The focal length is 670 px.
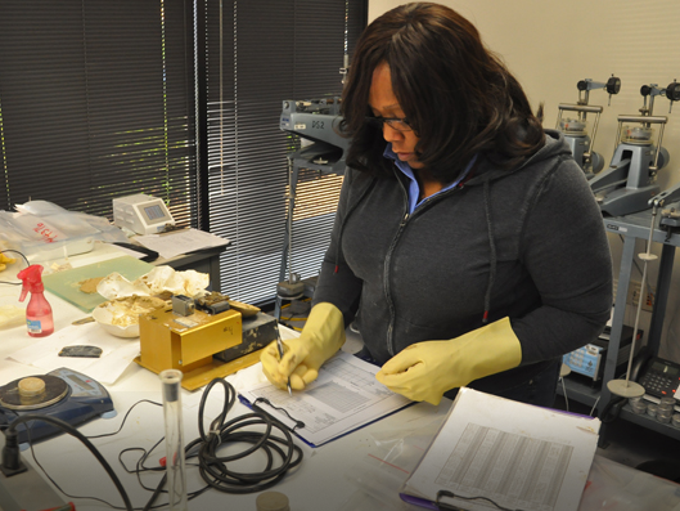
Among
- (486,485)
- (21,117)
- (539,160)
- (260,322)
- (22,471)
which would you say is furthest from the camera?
(21,117)

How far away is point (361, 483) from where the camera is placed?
1061 millimetres

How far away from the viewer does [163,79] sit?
10.4ft

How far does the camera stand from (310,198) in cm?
408

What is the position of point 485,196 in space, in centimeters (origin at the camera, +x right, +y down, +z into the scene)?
(27, -11, 128)

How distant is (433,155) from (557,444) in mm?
547

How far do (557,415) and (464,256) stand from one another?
1.08ft

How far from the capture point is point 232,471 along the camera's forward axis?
1050mm

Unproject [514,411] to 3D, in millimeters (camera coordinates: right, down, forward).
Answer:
(315, 281, 1225)

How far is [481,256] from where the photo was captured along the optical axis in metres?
1.28

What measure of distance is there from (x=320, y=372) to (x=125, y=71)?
216cm

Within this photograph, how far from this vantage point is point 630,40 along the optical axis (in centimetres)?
285

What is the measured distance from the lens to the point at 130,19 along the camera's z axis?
2.99m

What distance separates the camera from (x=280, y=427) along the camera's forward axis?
117 centimetres

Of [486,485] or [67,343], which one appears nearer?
[486,485]

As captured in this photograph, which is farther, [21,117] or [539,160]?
[21,117]

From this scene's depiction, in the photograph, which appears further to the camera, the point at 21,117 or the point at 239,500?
the point at 21,117

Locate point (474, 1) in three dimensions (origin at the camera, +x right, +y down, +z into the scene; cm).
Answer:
(66, -124, 330)

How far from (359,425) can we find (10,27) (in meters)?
2.29

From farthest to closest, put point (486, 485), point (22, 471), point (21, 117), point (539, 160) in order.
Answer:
point (21, 117), point (539, 160), point (486, 485), point (22, 471)

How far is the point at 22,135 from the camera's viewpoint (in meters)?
2.75

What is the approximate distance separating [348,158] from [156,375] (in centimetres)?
61

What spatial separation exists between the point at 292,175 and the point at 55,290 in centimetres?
143
